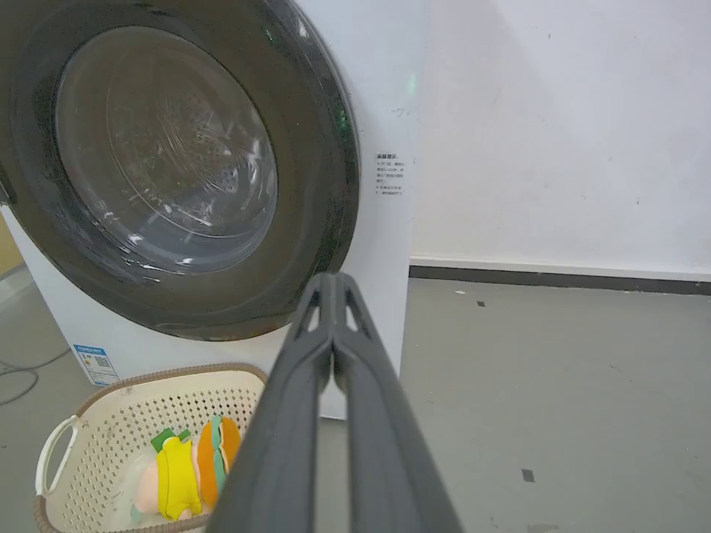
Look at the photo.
Query: Is it the case that the point at x=586, y=400 lies farther from the camera than the point at x=505, y=290?
a. No b. Yes
Result: a. No
Query: Find the depth of the point at x=16, y=286.
a. 72 in b. 41 in
Result: b. 41 in
Query: Depth reading at the point at x=61, y=136?
a. 17 in b. 30 in
Result: a. 17 in
Query: How far is the point at x=629, y=181 from me, looking through this camera?
a. 20 in b. 35 in
Result: b. 35 in
Query: Estimate depth: the point at x=380, y=297.
a. 19 in b. 13 in
Result: a. 19 in
